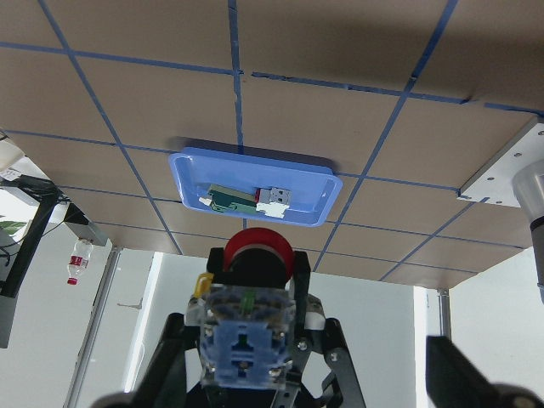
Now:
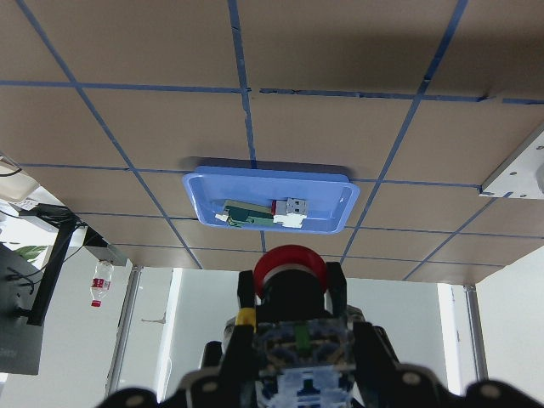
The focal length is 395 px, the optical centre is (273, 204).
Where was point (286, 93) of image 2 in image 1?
[278, 79]
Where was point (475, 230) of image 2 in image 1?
[452, 234]
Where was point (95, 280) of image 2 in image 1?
[73, 257]
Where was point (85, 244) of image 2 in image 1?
[66, 220]
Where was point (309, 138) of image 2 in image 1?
[297, 127]
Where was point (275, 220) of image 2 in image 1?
[258, 208]
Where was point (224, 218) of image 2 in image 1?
[208, 202]
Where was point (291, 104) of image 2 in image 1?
[281, 90]
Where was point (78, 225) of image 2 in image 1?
[60, 200]
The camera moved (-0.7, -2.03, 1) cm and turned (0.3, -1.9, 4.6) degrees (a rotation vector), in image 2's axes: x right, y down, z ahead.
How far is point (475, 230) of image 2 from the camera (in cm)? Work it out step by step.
In image 1: (452, 234)
Lens distortion: small
Without the rotation = (452, 234) rotated by (-0.3, 1.9, -4.6) degrees = (470, 221)
Parallax in y = 221 - 230 = -9 px, too small to triangulate
Estimated depth ~ 94.2 cm
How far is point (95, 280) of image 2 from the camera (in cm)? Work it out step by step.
In image 1: (73, 257)
Lens distortion: small
Without the rotation = (73, 257) rotated by (-0.3, 1.9, -4.6) degrees = (94, 273)
Parallax in y = 273 - 280 = -7 px, too small to triangulate
Estimated depth ~ 138.5 cm
